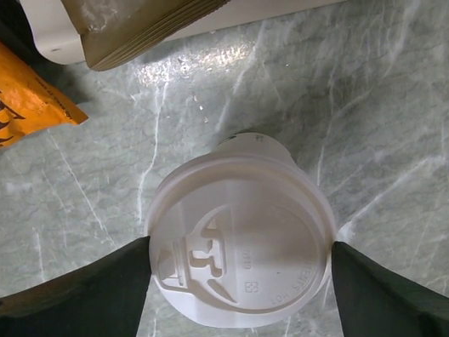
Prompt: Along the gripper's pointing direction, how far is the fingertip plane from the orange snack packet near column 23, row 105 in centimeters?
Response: The orange snack packet near column 23, row 105 is 9.1 cm ahead.

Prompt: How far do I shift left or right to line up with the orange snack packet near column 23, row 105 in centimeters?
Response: Best guess: 13.6 cm to the left.

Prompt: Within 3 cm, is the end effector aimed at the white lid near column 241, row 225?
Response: Yes

